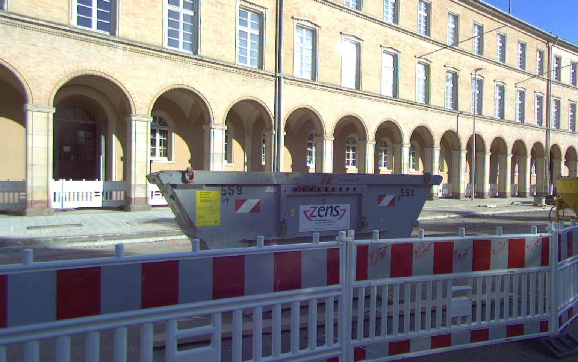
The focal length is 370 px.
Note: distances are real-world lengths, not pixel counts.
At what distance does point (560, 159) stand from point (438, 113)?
18217 millimetres

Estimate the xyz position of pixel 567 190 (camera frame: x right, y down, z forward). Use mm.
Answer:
(6271, 204, 8099)

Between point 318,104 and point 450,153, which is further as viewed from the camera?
point 450,153

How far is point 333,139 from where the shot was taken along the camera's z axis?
23478 mm

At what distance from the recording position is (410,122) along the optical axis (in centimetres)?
2281

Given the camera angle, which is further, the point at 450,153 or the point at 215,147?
the point at 450,153

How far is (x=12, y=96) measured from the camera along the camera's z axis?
14305 mm

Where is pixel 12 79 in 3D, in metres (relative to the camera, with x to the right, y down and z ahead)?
(-10.23, -3.62, 14.09)

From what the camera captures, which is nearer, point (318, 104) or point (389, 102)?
point (318, 104)

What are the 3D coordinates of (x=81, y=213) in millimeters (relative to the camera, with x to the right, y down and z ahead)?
(-6776, 1021, 12396)

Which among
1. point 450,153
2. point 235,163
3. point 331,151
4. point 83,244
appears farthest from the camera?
point 450,153

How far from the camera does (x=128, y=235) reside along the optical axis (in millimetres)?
9775

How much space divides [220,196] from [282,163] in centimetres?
1750

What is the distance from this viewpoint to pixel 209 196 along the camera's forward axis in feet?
12.7

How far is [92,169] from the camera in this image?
1799 cm

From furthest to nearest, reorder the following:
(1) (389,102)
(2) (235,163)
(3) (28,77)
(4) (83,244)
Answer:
(1) (389,102) → (2) (235,163) → (3) (28,77) → (4) (83,244)

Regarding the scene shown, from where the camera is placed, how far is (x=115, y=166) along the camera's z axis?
16450 millimetres

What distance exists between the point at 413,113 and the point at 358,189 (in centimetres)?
2009

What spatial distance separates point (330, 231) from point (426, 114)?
2143cm

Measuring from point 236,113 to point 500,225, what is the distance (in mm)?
13305

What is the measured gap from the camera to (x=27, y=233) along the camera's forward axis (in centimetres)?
891

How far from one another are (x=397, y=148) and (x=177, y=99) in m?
13.0

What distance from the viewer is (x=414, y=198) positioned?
502 cm
